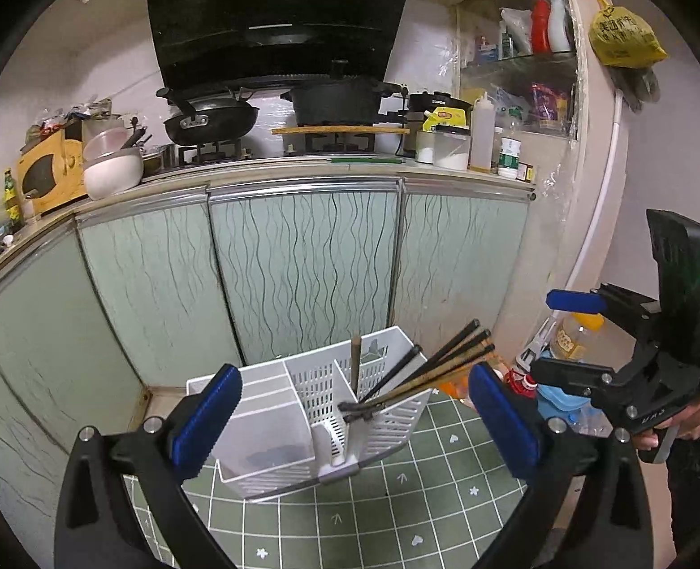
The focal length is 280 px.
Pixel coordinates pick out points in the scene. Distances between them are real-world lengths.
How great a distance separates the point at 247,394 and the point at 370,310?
1.909 feet

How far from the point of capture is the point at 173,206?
1.758 feet

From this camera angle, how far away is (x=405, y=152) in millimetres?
958

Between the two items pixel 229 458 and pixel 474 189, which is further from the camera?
pixel 474 189

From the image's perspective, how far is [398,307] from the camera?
0.784 metres

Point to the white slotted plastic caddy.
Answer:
[317, 423]

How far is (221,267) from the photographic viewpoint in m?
0.640

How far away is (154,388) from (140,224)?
65.2cm

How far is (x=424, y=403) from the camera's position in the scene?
0.278 meters

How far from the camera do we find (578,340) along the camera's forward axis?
64.6 centimetres

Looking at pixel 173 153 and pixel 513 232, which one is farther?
pixel 173 153

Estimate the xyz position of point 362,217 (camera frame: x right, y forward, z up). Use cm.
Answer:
(3.0, 64.5, 16.1)

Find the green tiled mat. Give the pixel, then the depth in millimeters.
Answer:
[398,508], 270 millimeters

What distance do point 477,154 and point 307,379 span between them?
2.472ft

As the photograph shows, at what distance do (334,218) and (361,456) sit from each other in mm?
504

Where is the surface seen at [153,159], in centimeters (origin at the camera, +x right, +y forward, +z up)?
(-63.6, 65.3, 40.6)

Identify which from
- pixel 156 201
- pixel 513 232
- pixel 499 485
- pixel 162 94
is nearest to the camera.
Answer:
pixel 499 485

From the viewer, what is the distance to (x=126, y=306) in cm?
62.5

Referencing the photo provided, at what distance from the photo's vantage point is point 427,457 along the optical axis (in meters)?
0.339
